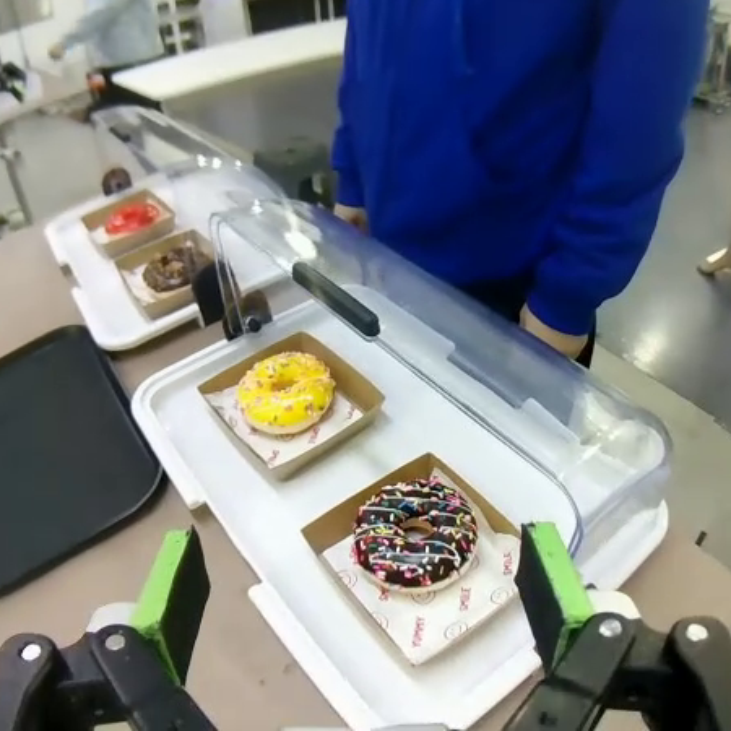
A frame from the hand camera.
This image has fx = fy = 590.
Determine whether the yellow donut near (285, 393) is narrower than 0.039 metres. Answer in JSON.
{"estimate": false}
